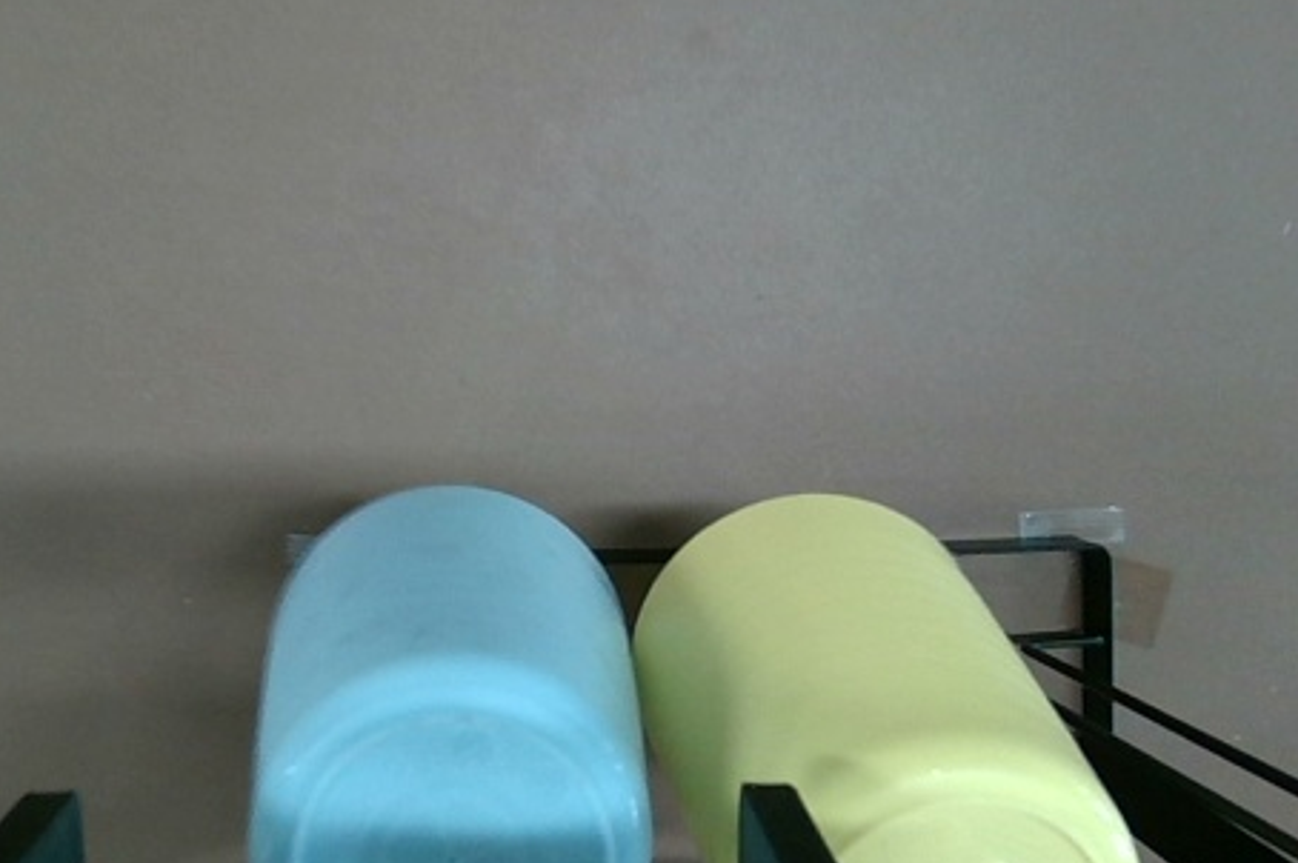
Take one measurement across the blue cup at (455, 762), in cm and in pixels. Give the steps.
Actual span ≈ 5.9 cm
Endpoints: (255, 762), (644, 762)
Apparent span = 644 - 255 = 389 px
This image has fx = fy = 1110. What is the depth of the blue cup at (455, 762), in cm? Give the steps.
Distance from the camera = focal length * actual span / apparent span = 1110 * 5.9 / 389 = 16.8 cm
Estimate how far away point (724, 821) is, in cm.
17.9
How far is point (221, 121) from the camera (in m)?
0.309
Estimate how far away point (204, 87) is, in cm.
30.8
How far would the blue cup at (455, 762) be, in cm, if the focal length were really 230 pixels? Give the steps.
Distance from the camera = focal length * actual span / apparent span = 230 * 5.9 / 389 = 3.5 cm
